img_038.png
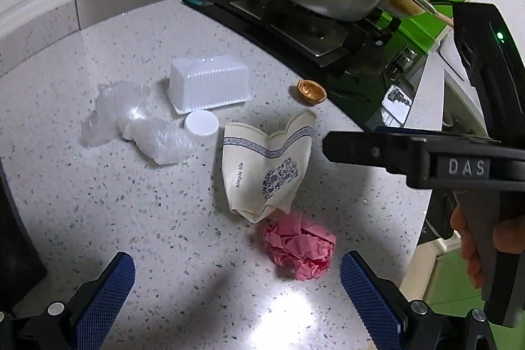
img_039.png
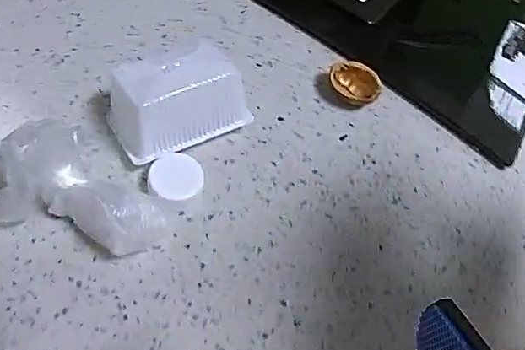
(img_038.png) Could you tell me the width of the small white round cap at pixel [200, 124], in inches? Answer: 1.2 inches
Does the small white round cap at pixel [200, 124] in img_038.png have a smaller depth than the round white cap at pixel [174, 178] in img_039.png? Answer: yes
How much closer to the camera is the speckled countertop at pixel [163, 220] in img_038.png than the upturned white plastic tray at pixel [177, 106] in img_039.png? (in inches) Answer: 4.0 inches
